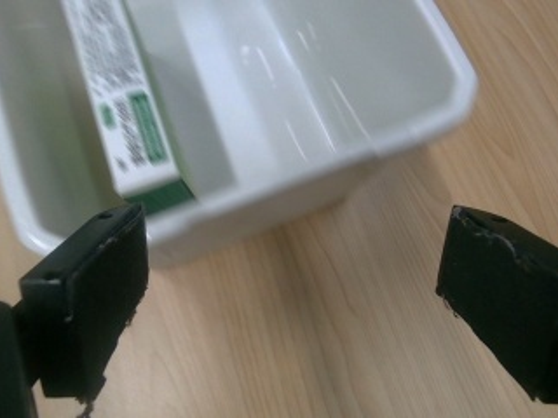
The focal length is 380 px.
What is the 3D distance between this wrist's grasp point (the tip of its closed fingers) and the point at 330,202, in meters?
0.157

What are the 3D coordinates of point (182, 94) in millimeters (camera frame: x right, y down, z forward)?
(-72, -85, 277)

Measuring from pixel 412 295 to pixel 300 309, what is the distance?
75 millimetres

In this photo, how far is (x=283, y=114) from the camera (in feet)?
0.922

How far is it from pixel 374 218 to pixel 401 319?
69 mm

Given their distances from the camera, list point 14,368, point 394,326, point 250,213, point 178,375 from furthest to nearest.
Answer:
point 394,326 → point 178,375 → point 250,213 → point 14,368

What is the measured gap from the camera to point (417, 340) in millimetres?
250

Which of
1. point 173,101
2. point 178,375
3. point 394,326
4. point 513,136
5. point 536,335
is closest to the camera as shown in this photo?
point 536,335

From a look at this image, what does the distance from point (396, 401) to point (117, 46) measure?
25.1 centimetres

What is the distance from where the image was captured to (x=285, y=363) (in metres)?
0.237

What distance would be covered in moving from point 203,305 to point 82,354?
179 mm

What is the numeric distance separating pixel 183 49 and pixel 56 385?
27.2 centimetres

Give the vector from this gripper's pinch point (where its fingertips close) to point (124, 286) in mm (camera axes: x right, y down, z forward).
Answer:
(-36, 11, -31)

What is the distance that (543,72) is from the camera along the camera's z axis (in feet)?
1.031

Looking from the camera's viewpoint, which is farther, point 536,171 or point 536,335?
point 536,171

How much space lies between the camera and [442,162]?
0.933 ft

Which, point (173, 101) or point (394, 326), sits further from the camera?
point (173, 101)

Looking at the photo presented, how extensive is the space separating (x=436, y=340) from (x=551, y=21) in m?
0.283

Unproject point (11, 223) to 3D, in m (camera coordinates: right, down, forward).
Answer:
(-0.178, 0.010, 0.240)

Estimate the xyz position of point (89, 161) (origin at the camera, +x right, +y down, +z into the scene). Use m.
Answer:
(-0.131, -0.033, 0.253)

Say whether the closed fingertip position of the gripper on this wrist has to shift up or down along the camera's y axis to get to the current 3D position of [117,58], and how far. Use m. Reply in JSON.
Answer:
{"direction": "up", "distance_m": 0.071}

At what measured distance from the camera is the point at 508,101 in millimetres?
304

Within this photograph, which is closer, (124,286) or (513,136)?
(124,286)

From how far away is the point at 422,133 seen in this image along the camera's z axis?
0.166m

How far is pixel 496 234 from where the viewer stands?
0.080 m

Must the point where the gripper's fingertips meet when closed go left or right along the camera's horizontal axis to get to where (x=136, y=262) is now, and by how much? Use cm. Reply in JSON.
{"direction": "left", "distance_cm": 3.5}

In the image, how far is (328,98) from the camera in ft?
0.923
